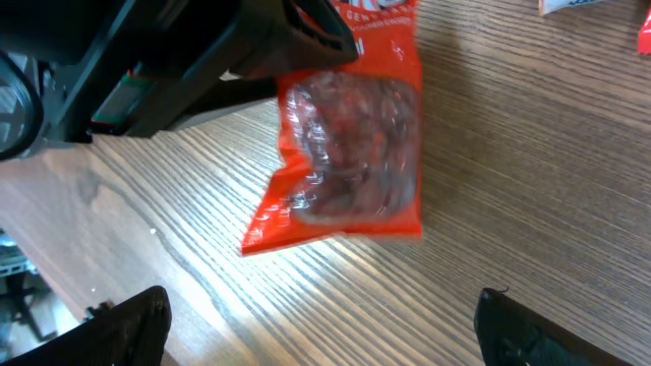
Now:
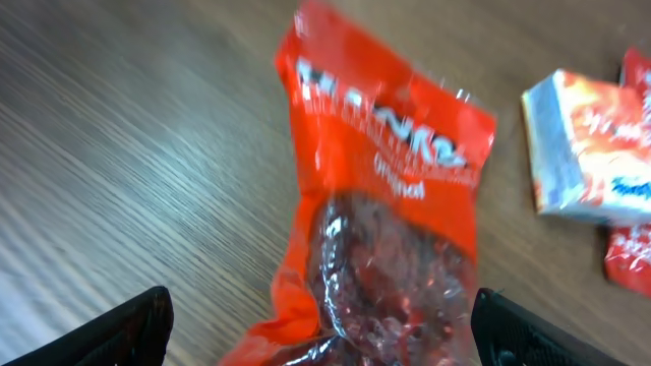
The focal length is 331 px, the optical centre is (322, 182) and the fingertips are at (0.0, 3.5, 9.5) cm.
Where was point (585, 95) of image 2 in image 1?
out of view
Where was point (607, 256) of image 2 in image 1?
[643, 28]
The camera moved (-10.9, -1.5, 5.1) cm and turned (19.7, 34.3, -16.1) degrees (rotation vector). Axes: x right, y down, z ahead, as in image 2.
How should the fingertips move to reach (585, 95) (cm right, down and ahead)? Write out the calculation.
Match in image 1: out of view, so can't triangulate
Depth ≈ 16.9 cm
Right of the camera ≈ 13.6 cm
Down from the camera ≈ -4.5 cm
From the fingertips = (right, down, depth) - fingertips = (13.6, -4.5, 16.9) - (0.0, 3.5, 9.5) = (13.6, -8.0, 7.4) cm
If I closed now, would that point be between the fingertips? no
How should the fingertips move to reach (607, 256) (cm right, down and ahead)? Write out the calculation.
Match in image 1: (643, 28)
Lens distortion: small
With the camera's turn undone = (643, 28) rotated by (-19.7, -34.3, 16.1) degrees = (379, 218)
Parallax in x = 379 - 607 = -228 px
Pixels from centre = 379 - 322 = 57 px
Depth = (focal length * move right - pixels from centre * move ahead) / parallax = (331 * (-10.9) - 57 * 5.1) / (-228) = (-3607.9 - 290.7) / (-228) = -3898.6 / (-228) = 17.1 cm
Right of the camera ≈ 14.9 cm
Down from the camera ≈ 3.9 cm
From the fingertips = (right, down, depth) - fingertips = (14.9, 3.9, 17.1) - (0.0, 3.5, 9.5) = (14.9, 0.4, 7.6) cm
If I closed now, would that point be between the fingertips? no
